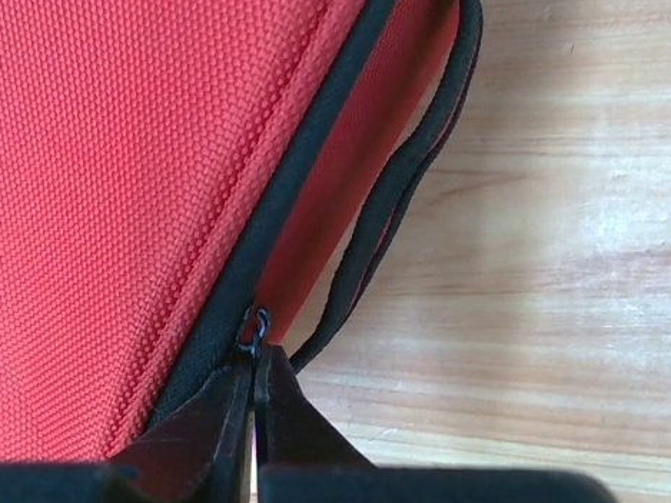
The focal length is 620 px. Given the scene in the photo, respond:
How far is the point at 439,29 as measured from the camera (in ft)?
0.488

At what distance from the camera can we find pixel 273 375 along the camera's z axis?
117mm

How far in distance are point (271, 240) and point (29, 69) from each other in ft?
0.197

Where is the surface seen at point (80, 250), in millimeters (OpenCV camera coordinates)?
(-51, 0, 119)

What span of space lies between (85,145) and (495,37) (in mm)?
121

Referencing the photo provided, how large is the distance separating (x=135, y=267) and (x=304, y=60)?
0.050m

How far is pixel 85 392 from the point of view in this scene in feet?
0.404

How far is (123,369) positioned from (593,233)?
0.133 meters

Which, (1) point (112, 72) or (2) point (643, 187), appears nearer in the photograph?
(1) point (112, 72)

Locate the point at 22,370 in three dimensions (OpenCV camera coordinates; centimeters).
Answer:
(-6.9, 2.6, 12.8)

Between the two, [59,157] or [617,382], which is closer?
[59,157]

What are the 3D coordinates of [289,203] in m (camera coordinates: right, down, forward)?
(-0.009, -0.009, 0.114)

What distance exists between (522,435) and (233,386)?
11.8 cm

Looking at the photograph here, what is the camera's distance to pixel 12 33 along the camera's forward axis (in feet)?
0.392

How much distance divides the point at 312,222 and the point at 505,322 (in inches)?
3.34

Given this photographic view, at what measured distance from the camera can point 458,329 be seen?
19.5 cm

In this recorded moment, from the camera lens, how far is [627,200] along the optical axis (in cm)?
17.7

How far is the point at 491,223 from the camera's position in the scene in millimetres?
189

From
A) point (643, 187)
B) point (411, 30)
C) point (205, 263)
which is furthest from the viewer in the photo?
point (643, 187)

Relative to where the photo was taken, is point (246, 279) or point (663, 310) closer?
point (246, 279)

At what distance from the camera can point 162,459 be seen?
3.02 inches

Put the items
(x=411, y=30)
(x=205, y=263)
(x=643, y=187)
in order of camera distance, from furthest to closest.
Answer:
(x=643, y=187) → (x=411, y=30) → (x=205, y=263)

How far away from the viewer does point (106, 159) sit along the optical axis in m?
0.116
